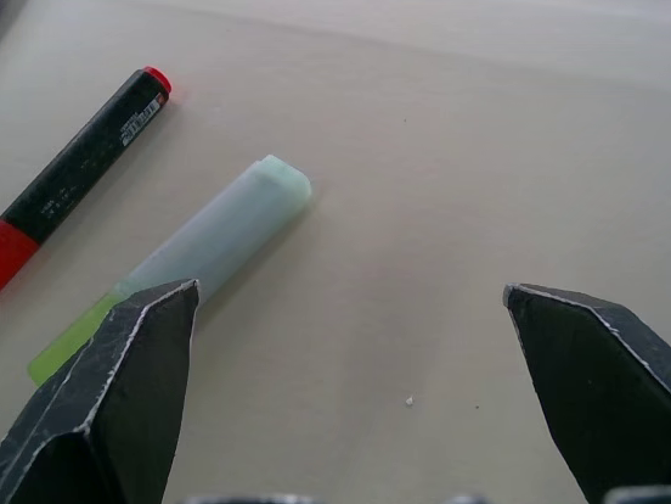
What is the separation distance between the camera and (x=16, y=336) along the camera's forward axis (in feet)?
0.58

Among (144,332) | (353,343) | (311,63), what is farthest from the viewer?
(311,63)

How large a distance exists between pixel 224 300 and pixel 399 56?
0.14m

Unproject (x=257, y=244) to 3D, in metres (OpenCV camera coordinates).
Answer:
(-0.029, -0.003, 0.178)

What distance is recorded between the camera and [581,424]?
3.04 inches

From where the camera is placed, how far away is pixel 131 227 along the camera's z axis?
190 millimetres

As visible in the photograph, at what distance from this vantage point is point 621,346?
69 millimetres

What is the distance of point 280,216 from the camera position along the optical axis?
0.592ft

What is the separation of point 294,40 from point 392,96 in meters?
0.06

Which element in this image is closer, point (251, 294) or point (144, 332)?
point (144, 332)

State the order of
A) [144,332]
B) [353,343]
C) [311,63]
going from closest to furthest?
[144,332]
[353,343]
[311,63]

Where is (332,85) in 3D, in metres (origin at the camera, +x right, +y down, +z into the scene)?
(-0.002, -0.074, 0.213)

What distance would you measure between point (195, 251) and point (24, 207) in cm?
7.5

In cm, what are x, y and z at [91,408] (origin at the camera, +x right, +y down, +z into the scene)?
(-2.9, 1.9, 5.7)

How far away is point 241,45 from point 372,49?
6.6 cm

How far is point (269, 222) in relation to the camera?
0.18m

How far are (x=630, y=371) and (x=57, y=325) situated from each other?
182 millimetres

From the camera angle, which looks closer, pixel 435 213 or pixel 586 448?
pixel 586 448

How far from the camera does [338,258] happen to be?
0.562ft

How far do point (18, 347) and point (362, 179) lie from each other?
14.4 centimetres

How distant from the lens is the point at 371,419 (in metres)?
0.14

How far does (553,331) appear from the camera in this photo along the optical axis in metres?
0.09
